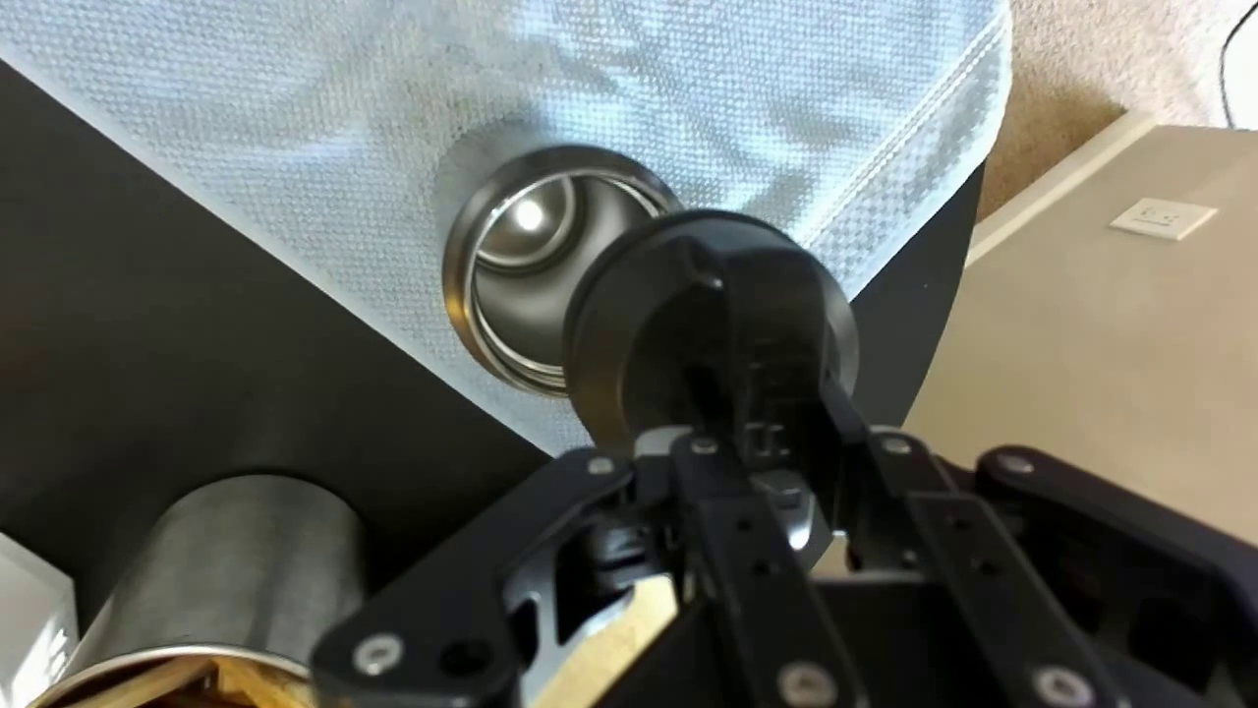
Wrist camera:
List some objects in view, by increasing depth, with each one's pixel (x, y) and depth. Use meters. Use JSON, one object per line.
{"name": "stainless steel canister", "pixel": [258, 567], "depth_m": 0.358}
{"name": "white box", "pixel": [38, 624], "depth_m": 0.370}
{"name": "light blue cloth", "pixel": [319, 131], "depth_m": 0.371}
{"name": "white wall outlet", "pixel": [1163, 218], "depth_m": 1.142}

